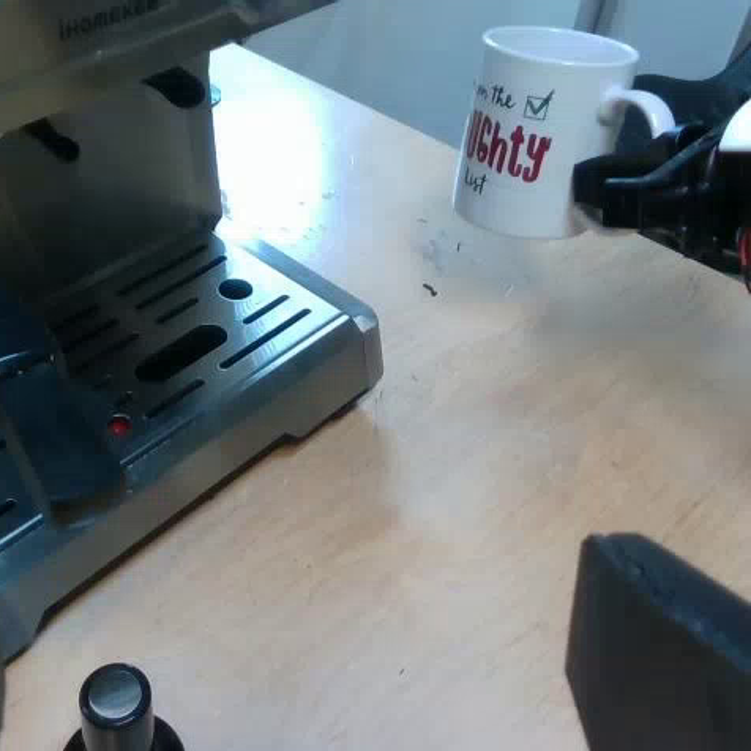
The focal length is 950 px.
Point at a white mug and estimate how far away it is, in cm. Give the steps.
Position in the image: (538, 134)
Endpoints: (548, 238), (588, 33)
Apparent size = √((588 - 548)² + (238 - 33)²) = 209 px
Real size ≈ 11.4 cm
Depth = focal length · real size / apparent size = 950 · 11.4 / 209 = 51.8 cm
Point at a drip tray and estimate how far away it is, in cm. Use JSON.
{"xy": [262, 324], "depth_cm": 49.3}
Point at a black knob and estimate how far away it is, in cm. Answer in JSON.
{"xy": [117, 702], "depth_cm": 32.6}
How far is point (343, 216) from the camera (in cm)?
67.1
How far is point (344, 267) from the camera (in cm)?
62.9
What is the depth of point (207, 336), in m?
0.488
